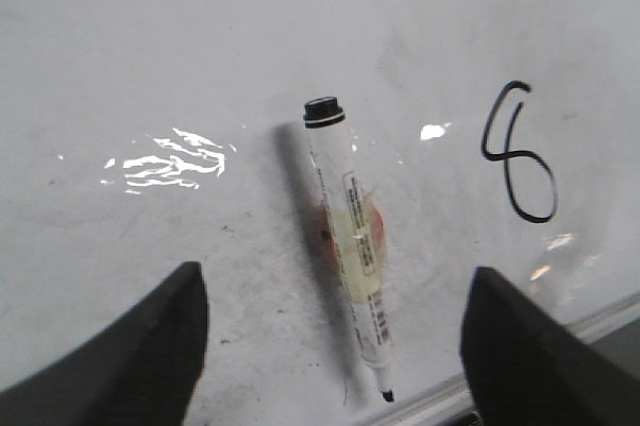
**Question:** Distance, please: fingertips to the grey rail @ (595,327).
**Answer:** Distance is 30.2 centimetres.

**Question:** Which one is less far from the gripper tips: the black end cap @ (349,255) or the big shiny white board @ (213,36)?
**Answer:** Nearer: the black end cap

